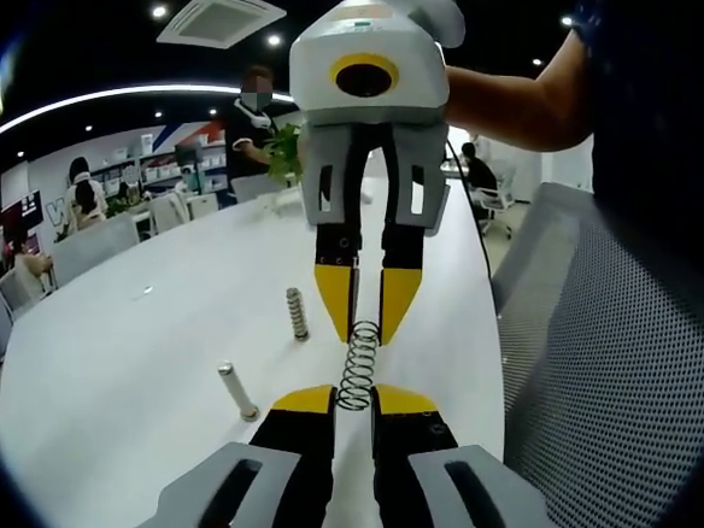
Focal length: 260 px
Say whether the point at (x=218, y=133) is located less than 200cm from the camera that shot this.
No
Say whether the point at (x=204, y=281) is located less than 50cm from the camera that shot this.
Yes
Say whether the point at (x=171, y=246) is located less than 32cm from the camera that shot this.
No
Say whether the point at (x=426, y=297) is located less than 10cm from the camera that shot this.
No
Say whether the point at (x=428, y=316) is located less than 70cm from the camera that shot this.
Yes
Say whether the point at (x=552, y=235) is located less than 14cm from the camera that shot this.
No
